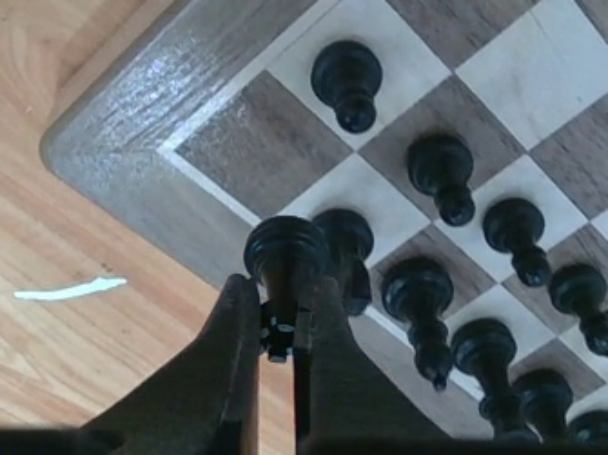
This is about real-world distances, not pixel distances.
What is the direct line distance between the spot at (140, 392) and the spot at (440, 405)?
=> around 17.1 cm
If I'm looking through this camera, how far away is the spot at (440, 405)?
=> around 24.6 cm
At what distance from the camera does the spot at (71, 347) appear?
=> around 25.5 cm
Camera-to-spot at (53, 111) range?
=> around 19.0 cm
